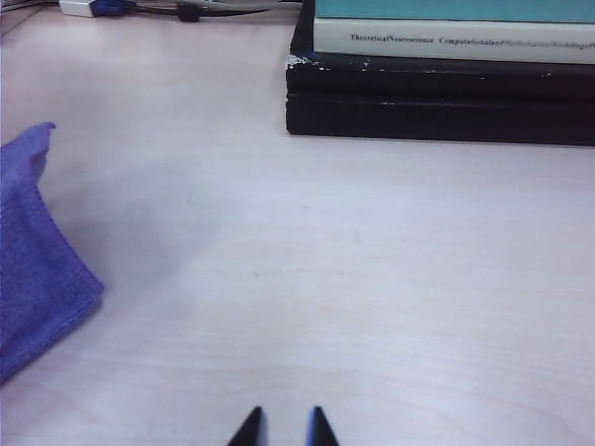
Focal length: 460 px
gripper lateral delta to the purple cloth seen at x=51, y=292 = Left 118 mm
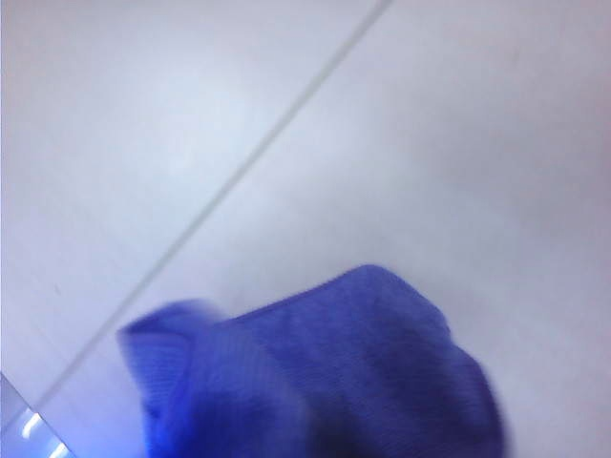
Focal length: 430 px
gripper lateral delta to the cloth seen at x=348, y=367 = Right 27 mm
